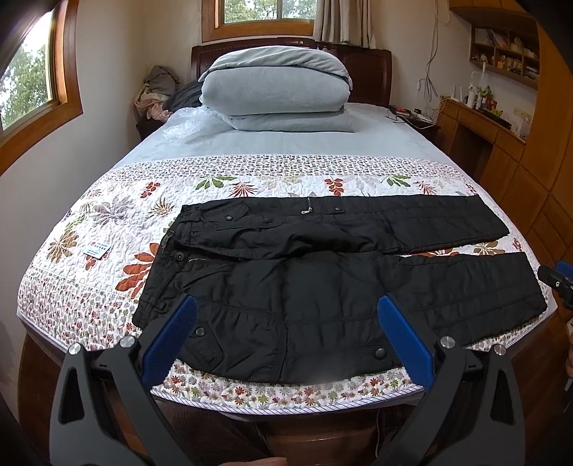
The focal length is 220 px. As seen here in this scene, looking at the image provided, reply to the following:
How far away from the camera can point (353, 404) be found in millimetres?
236

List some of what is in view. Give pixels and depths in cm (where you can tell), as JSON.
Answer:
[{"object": "floral quilt", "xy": [107, 229], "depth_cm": 42.7}, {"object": "small card", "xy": [97, 250]}, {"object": "folded grey duvet", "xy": [276, 90], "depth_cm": 85.8}]

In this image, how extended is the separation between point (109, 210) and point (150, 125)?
65.58 inches

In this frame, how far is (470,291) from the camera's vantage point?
319mm

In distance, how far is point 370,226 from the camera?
0.454 meters

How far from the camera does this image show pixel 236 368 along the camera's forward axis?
0.255 m

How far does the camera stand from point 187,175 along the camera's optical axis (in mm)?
644

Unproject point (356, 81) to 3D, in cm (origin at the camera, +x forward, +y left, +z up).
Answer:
(158.9, -65.1, 145.0)

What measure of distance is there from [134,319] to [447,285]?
0.571 m

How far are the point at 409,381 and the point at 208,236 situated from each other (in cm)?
44.8

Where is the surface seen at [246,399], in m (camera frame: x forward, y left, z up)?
(0.241, 0.056, -0.227)

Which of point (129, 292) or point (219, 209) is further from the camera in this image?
point (219, 209)

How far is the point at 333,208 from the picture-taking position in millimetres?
512

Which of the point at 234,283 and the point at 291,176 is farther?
the point at 291,176

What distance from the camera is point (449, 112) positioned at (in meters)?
1.645

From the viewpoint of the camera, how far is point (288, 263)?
382mm

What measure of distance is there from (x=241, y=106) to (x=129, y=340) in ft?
3.651

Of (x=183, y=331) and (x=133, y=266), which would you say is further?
(x=133, y=266)
